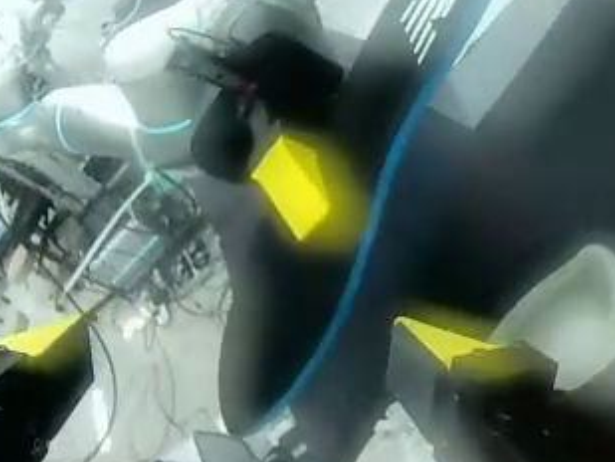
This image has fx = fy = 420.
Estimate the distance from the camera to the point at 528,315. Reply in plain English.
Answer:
Around 29.4 cm.
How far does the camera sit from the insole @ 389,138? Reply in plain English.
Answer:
14.2 cm from the camera.
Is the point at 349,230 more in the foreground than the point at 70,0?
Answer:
Yes.
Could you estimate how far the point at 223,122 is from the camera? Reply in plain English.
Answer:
Depth: 24.7 cm.
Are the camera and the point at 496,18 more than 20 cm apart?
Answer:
Yes.
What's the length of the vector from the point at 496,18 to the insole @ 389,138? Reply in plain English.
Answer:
Best guess: 39.1 cm.
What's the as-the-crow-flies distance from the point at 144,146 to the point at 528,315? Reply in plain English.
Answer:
Roughly 39.8 cm.
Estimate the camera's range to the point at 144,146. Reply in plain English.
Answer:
Roughly 41.2 cm.
